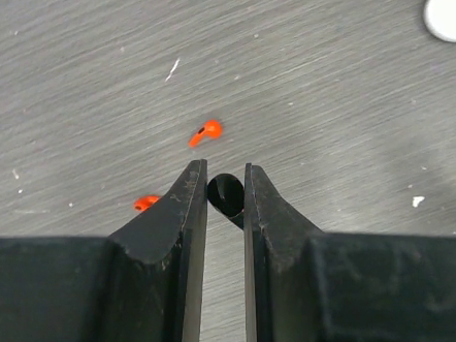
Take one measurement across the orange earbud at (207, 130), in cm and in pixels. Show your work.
True size ≈ 2.5 cm
Edge pixels: (193, 136), (220, 126)
Size in the image = √((220 − 193)² + (136 − 126)²) = 29 px
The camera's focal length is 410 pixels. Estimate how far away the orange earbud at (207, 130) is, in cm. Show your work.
Distance = focal length × true size / size in the image = 410 × 2.5 / 29 = 35.3 cm
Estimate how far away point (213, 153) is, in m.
0.363
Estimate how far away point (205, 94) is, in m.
0.370
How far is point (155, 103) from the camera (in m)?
0.378
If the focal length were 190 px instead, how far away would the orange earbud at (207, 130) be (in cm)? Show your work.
Distance = focal length × true size / size in the image = 190 × 2.5 / 29 = 16.4 cm
